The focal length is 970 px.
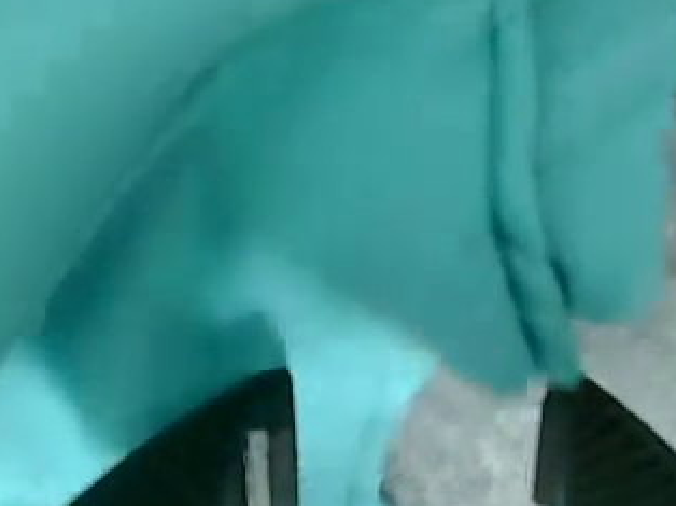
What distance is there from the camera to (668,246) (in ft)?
0.404

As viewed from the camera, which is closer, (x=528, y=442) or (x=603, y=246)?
(x=603, y=246)

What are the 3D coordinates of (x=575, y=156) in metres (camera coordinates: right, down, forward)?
(0.028, -0.011, 0.112)

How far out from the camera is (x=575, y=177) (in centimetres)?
11.4

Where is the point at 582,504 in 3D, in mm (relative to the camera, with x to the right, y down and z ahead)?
(25, 26, 101)

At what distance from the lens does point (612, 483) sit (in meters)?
0.104

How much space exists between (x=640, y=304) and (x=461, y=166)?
0.032 metres

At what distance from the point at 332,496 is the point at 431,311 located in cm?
3.7

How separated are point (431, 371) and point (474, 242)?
0.090ft

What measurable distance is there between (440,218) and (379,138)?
0.040ft

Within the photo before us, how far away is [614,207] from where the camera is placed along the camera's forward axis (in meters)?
0.118

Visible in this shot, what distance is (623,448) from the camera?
0.110 m

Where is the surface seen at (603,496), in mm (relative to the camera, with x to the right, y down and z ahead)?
(28, 26, 103)

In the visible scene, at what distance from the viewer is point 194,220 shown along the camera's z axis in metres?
0.123

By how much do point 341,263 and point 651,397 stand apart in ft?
0.158

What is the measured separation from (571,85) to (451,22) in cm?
1.5

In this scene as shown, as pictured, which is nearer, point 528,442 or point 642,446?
point 642,446

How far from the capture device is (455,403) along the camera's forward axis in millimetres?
141

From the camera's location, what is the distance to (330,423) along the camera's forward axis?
0.132 metres

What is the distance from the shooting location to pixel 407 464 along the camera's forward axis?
0.479 ft
